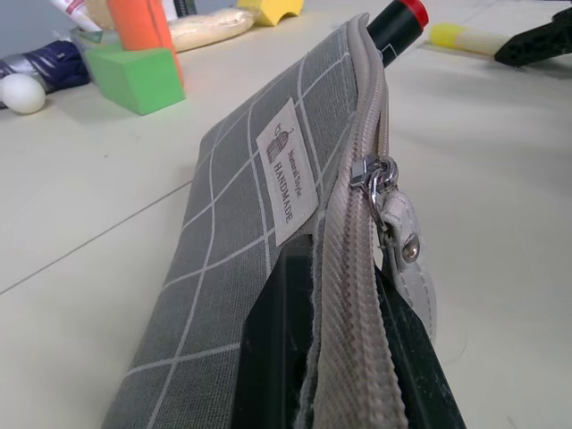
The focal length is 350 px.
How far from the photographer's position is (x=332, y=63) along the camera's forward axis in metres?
0.127

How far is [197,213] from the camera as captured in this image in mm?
173

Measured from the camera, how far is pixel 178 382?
4.29 inches

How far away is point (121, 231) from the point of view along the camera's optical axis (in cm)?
20.2

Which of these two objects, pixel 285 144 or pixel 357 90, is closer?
pixel 357 90

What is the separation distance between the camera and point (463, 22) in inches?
18.09

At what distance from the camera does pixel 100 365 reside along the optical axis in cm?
13.4

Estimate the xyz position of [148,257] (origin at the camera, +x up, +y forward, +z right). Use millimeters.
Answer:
(-22, 181, -70)

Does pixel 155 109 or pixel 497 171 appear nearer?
pixel 497 171

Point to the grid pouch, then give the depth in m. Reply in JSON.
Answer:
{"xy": [260, 188], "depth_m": 0.139}

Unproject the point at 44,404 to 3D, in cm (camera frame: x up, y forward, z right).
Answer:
(-6.7, 12.4, -8.6)

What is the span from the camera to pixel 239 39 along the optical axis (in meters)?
0.525

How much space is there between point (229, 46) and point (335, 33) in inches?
16.38

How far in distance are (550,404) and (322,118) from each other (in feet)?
0.377

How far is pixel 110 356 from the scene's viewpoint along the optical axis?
13.7 cm

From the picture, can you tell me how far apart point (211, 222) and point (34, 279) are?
0.101 meters

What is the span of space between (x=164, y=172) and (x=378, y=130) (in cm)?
19.0
